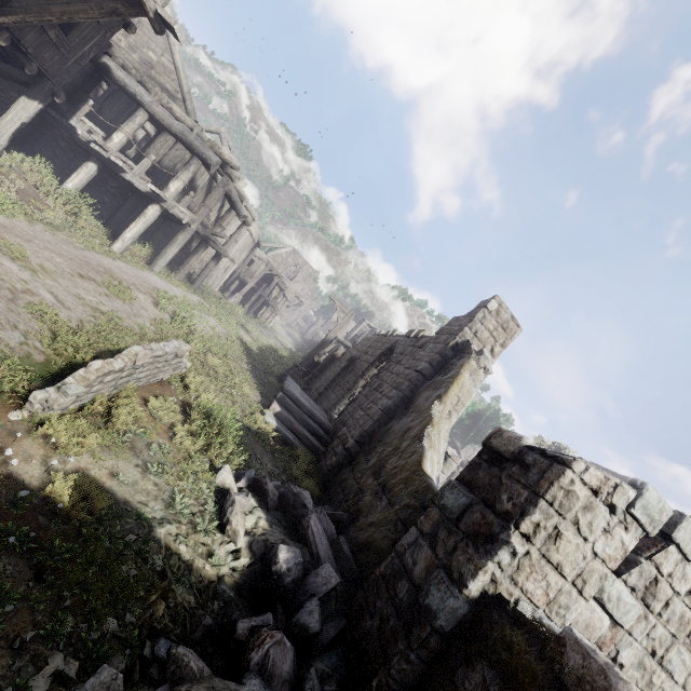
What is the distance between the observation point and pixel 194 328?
404 inches

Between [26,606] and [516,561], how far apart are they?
4.43 m

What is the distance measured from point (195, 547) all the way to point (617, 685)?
4270 mm

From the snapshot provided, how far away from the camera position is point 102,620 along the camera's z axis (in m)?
2.95

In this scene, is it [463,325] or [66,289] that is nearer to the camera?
[66,289]

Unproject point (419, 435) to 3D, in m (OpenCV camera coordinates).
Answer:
(1.58, 1.92, 7.36)

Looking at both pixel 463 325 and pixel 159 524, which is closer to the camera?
pixel 159 524

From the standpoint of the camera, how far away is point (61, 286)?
6.45m

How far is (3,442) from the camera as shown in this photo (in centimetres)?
353

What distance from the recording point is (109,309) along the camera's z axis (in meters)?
7.02

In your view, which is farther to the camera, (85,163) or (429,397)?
(85,163)

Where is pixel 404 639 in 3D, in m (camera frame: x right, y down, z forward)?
(0.64, 3.19, 3.74)

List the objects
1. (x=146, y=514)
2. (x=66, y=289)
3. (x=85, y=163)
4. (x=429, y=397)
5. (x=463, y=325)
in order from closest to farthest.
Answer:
(x=146, y=514) < (x=66, y=289) < (x=429, y=397) < (x=463, y=325) < (x=85, y=163)

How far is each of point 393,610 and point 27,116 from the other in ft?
48.0

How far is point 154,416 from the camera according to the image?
5.73m

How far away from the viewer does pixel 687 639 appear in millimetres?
4633

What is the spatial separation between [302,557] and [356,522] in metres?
1.96

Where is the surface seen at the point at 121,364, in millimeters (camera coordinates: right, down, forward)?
(-3128, 264, 4824)

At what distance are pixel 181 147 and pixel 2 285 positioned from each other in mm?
11657

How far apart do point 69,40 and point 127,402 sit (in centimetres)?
1054

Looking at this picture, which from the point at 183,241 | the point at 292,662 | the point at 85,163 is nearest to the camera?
the point at 292,662

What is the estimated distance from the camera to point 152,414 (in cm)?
572

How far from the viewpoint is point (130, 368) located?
16.7 ft
